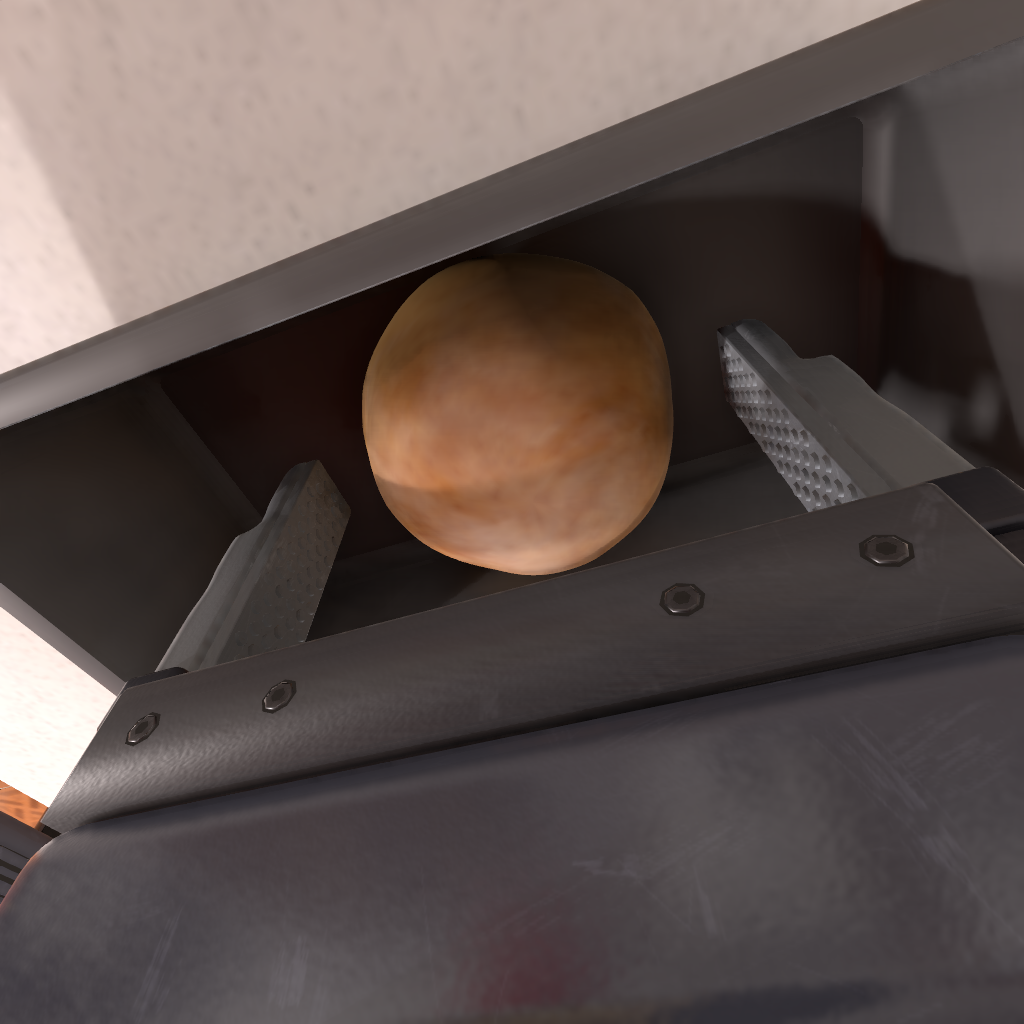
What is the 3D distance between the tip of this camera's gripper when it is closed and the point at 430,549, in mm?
74

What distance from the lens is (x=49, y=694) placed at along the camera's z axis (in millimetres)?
268

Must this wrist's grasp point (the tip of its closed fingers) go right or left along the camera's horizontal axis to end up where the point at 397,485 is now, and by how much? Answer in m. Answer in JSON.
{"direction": "left", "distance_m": 0.029}

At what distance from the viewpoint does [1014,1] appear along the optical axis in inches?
2.79

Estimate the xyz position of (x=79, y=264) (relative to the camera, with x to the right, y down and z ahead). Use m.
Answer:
(-0.118, -0.068, 0.153)

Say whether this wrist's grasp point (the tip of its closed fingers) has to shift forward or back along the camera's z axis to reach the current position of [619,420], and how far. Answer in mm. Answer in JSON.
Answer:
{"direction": "back", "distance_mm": 27}

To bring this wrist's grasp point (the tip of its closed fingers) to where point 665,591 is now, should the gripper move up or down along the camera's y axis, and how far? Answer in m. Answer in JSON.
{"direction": "down", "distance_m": 0.032}

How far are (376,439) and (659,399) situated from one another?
0.225 feet

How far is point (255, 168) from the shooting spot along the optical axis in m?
0.14

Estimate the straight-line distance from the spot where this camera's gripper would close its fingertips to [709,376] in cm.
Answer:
6.6

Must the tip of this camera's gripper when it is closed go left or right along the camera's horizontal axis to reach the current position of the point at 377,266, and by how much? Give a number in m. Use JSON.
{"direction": "left", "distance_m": 0.022}

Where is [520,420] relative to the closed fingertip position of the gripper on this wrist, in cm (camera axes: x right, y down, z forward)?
(0.1, 0.3, -3.2)

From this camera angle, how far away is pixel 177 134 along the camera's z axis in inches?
5.35

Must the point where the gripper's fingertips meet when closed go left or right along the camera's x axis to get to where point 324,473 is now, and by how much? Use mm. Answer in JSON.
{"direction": "left", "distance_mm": 54}

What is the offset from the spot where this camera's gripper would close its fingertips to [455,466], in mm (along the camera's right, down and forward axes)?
(-14, 13, -28)

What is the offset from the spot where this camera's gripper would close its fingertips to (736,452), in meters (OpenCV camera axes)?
(0.075, 0.003, 0.034)

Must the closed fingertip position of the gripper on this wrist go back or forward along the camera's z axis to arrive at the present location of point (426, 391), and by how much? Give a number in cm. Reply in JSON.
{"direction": "back", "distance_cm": 3.0}

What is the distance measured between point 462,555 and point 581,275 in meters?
0.07

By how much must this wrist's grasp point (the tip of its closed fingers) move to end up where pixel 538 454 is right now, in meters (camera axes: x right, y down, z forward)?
(0.005, 0.010, -0.029)

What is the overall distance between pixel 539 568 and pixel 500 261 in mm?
77
